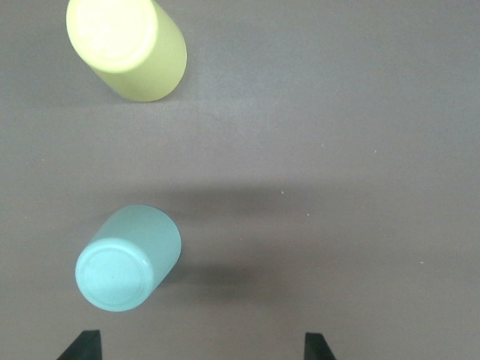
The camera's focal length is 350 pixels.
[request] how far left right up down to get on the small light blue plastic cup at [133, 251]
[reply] left 2.2 in and up 1.0 in
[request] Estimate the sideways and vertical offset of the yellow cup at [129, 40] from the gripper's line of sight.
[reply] left 1.9 in and up 6.3 in
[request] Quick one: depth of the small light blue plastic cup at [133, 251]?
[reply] 9.4 in
